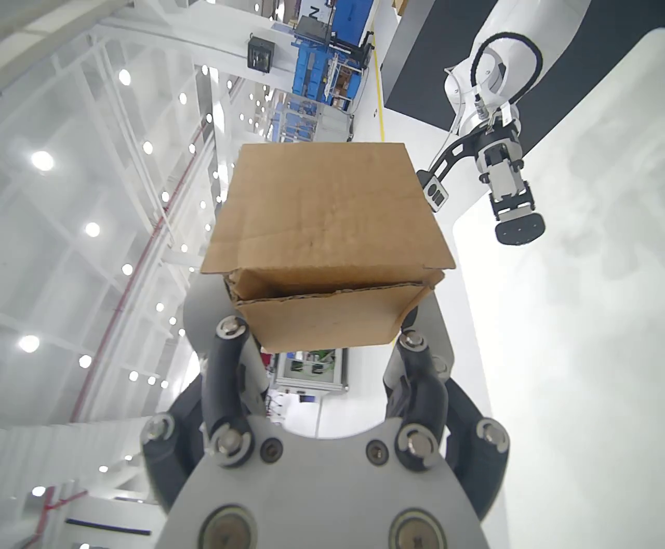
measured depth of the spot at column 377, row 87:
4.4 meters.
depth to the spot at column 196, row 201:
8.4 meters.
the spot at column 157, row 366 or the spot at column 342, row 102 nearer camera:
The spot at column 342, row 102.
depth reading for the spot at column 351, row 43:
5.7 meters.
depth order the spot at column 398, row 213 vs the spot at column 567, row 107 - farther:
The spot at column 567, row 107.
